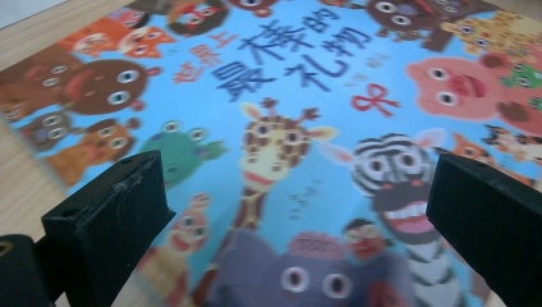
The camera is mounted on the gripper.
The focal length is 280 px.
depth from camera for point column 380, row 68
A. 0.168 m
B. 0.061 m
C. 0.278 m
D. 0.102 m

A

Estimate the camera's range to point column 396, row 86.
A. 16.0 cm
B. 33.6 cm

A

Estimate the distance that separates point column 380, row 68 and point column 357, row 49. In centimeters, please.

2.0 cm

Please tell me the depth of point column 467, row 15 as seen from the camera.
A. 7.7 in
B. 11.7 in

A

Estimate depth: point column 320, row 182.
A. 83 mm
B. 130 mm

B

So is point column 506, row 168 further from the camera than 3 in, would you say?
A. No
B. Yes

B

